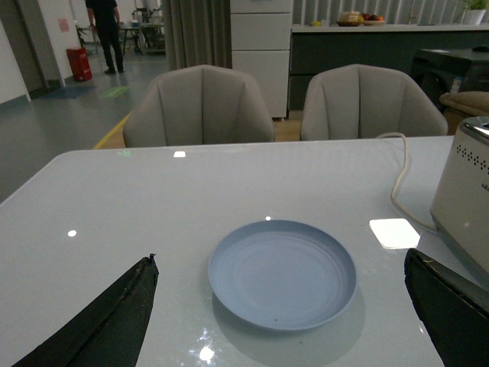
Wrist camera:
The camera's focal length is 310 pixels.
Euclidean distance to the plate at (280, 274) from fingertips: 34.1 cm
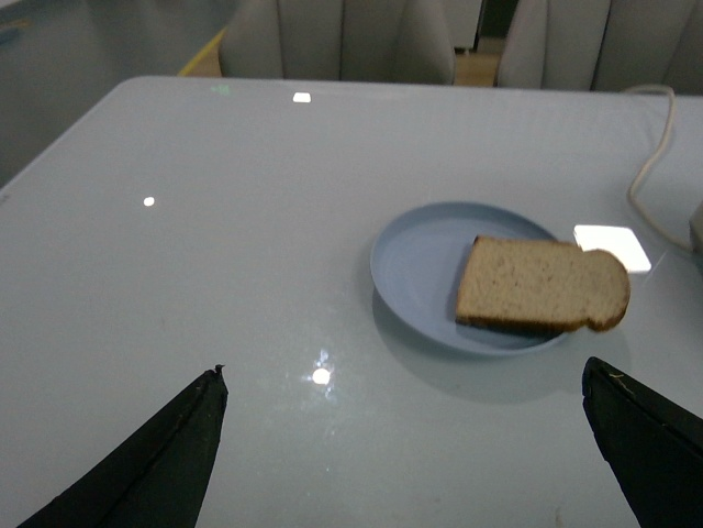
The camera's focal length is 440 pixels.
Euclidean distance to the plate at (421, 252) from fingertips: 36.1 cm
